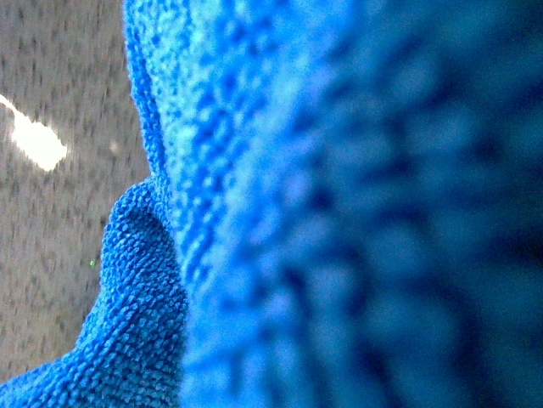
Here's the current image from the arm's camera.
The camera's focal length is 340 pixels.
the towel at 338,204 distance from viewpoint:
5cm
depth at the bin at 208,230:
No bin visible
